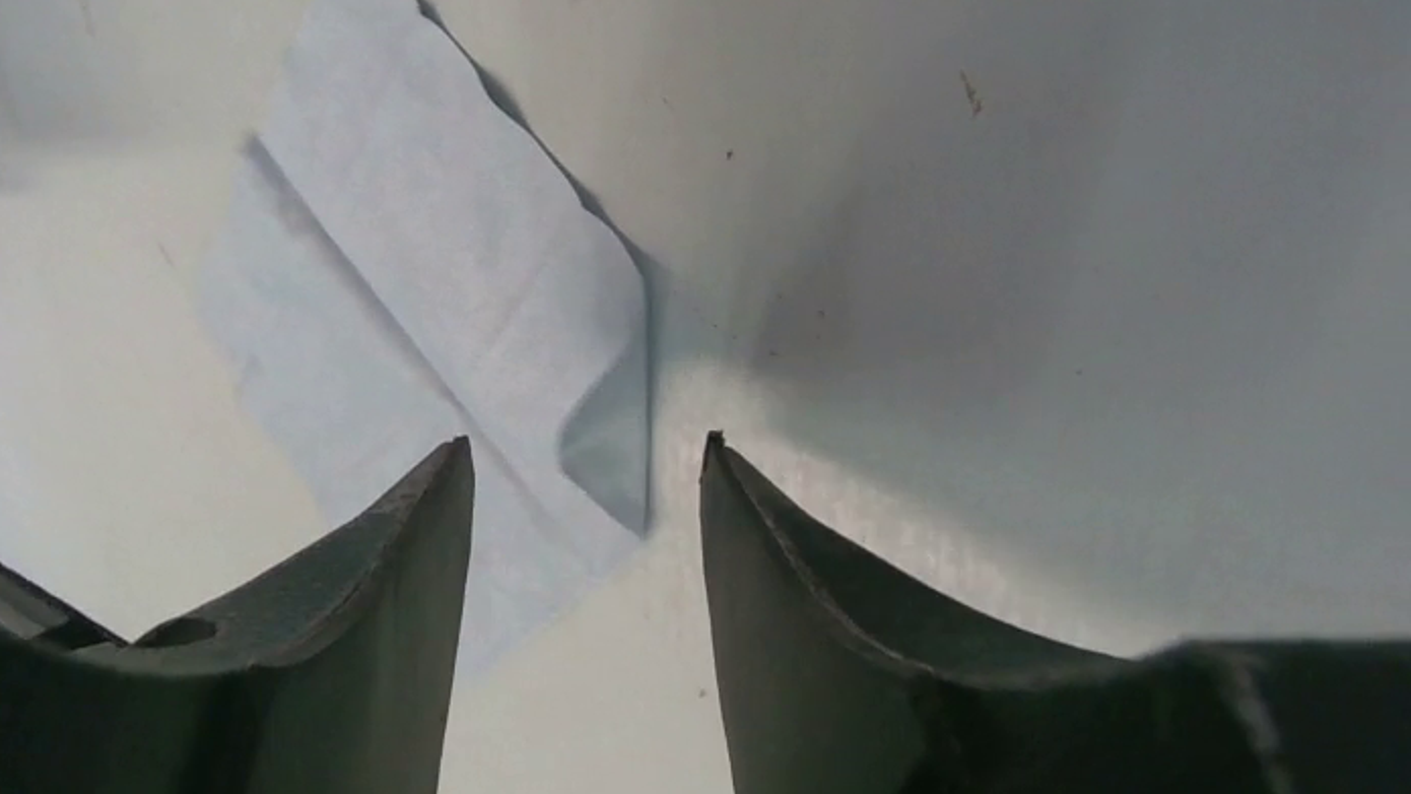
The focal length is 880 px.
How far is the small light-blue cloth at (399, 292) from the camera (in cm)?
21.4
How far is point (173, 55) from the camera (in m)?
0.23
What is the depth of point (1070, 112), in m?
0.12
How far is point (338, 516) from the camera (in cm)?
24.5
